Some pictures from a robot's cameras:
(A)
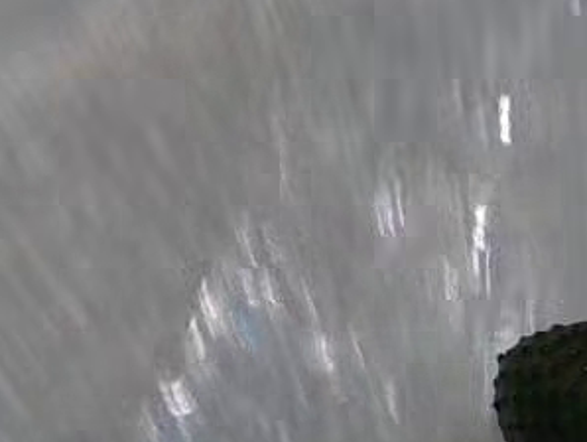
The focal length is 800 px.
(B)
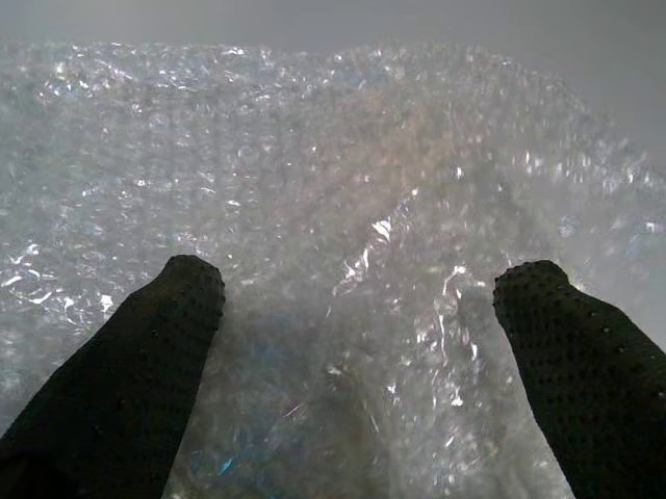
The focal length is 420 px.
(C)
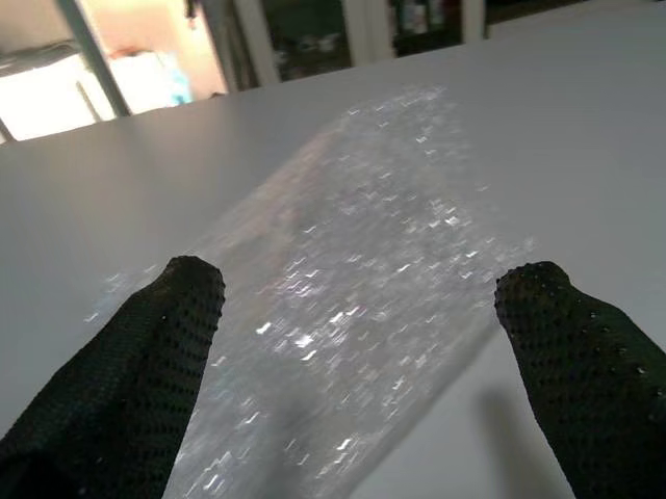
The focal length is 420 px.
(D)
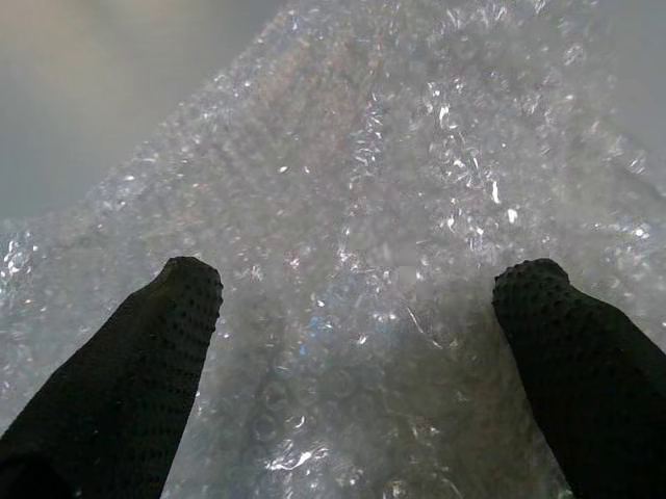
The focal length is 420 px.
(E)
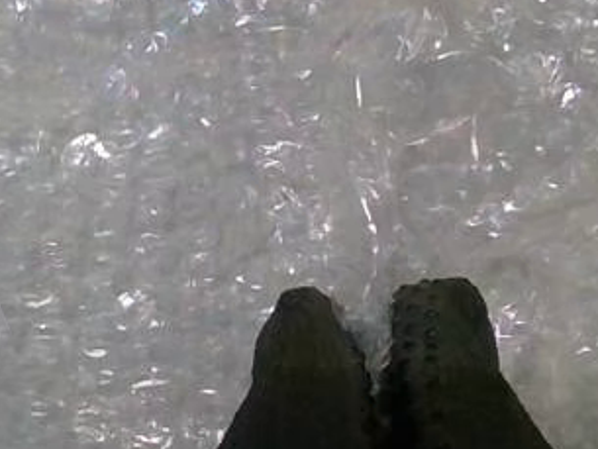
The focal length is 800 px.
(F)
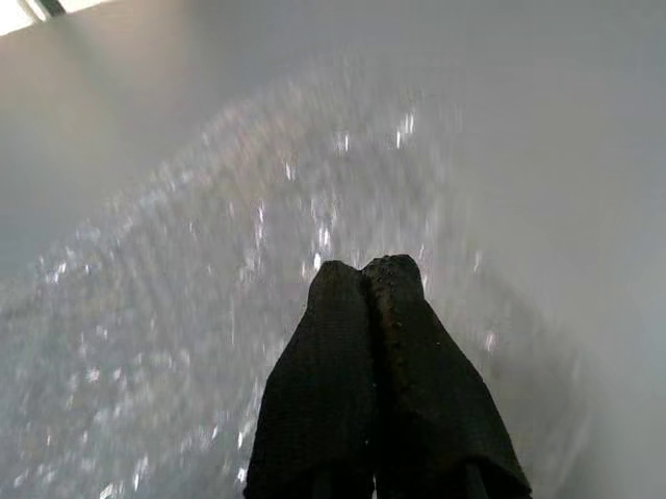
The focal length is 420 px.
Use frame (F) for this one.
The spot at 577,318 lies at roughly 0.111m from the camera.
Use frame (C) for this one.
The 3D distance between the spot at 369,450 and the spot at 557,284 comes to 0.101m.
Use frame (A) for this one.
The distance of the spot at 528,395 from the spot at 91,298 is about 0.092m.
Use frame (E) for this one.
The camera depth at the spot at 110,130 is 0.146m.
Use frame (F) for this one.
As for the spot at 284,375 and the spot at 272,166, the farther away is the spot at 272,166.
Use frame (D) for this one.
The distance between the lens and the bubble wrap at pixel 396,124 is 0.129m.
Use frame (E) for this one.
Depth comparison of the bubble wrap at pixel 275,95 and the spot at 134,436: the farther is the bubble wrap at pixel 275,95.
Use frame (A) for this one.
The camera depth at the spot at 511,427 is 0.097m.
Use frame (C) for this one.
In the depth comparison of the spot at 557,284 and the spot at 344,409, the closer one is the spot at 557,284.
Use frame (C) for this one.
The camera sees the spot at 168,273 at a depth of 0.086m.
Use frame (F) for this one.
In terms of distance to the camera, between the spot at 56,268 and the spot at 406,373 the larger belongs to the spot at 56,268.
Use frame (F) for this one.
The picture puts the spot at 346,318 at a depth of 0.070m.
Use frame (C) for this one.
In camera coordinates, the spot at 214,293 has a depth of 0.093m.
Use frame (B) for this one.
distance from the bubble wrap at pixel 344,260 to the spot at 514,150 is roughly 0.066m
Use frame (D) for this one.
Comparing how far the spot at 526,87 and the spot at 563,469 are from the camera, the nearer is the spot at 563,469.
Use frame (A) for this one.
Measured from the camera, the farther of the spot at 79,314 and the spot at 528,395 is the spot at 79,314.
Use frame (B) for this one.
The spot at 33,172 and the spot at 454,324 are 0.117m apart.
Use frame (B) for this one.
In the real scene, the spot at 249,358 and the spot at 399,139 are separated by 0.078m, point to point.
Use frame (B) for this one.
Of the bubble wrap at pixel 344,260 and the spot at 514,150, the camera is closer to the bubble wrap at pixel 344,260.
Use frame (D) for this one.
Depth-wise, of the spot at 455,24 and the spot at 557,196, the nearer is the spot at 557,196.
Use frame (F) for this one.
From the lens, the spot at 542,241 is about 0.128m away.
